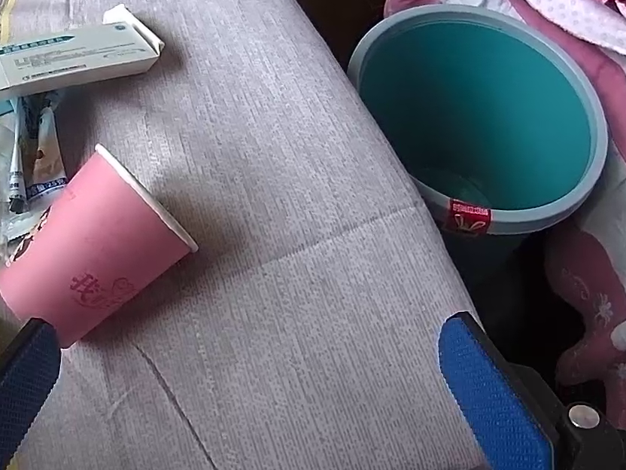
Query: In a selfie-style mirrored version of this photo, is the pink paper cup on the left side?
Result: No.
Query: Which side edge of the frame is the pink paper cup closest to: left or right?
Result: Left.
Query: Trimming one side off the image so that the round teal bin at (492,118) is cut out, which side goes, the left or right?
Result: Right.
